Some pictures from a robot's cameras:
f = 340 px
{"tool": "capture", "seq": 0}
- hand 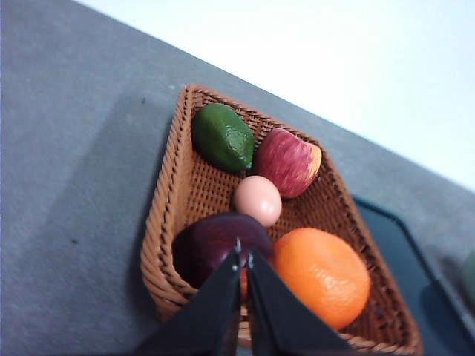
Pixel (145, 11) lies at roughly 63.2 cm from the camera.
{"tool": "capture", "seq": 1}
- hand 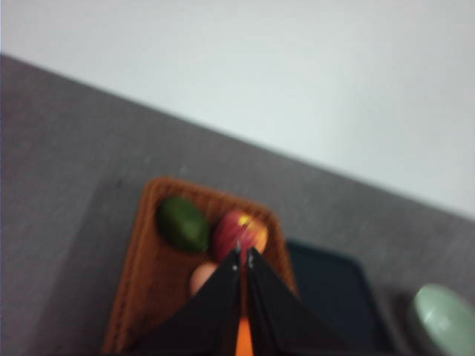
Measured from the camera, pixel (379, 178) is 92.9 cm away.
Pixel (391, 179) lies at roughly 93.7 cm from the camera.
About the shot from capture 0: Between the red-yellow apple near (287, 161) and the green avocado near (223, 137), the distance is 7.1 cm.
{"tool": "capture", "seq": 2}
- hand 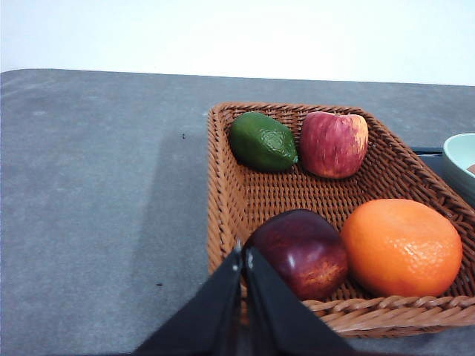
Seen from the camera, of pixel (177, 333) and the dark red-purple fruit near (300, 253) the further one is the dark red-purple fruit near (300, 253).
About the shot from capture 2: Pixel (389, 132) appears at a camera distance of 36.7 cm.
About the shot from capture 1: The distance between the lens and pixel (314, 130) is 81.5 cm.
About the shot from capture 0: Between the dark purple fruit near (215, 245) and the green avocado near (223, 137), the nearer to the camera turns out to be the dark purple fruit.
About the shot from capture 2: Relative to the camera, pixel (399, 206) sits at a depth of 23.9 cm.
